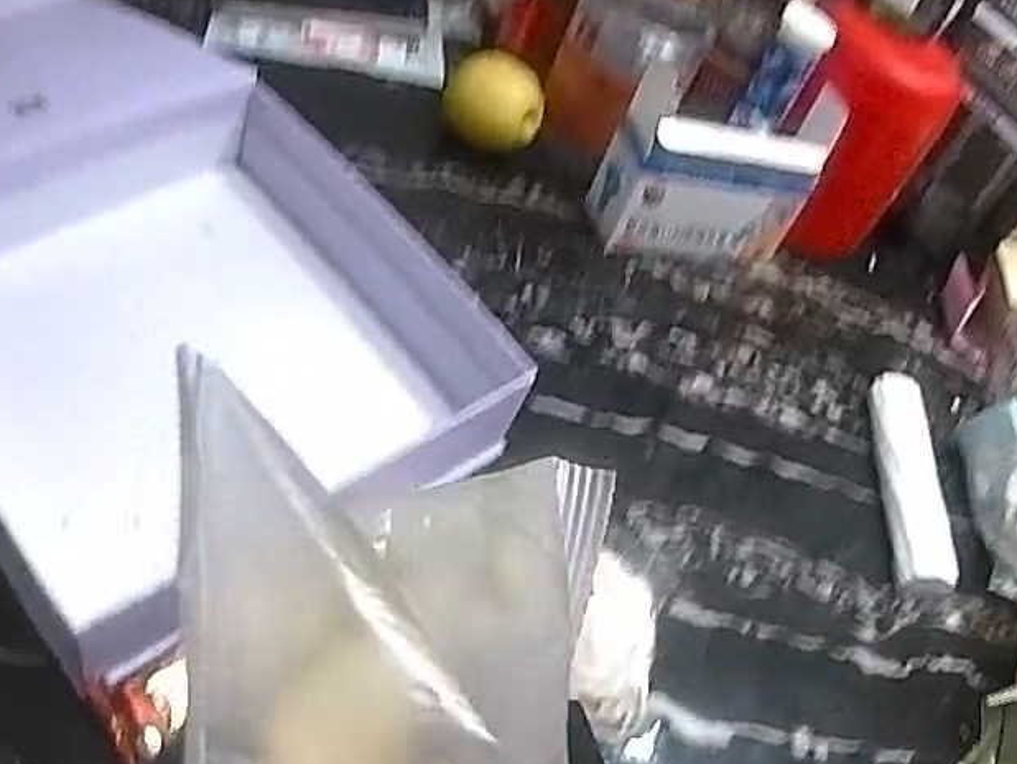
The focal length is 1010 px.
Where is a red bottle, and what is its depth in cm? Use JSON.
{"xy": [876, 122], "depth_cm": 50.4}
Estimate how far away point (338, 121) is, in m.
0.569
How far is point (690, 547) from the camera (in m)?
0.458
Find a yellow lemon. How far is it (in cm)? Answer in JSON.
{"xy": [492, 97], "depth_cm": 54.5}
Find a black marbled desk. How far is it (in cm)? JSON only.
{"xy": [744, 369], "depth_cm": 52.8}
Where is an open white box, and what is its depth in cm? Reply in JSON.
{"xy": [185, 287], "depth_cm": 47.3}
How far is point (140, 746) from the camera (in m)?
0.350
